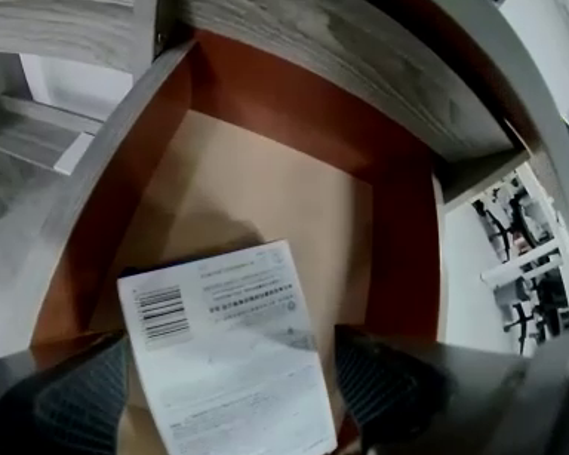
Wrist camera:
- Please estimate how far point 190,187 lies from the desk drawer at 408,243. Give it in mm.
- I get 156 mm.
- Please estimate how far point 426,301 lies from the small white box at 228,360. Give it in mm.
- I get 119 mm.
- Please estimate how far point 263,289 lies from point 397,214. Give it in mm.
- I get 129 mm.
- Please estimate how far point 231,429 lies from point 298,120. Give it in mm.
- I get 185 mm.
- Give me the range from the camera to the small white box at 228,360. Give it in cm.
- Roughly 8.6 cm.
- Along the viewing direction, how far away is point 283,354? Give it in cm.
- The depth is 9.7 cm.
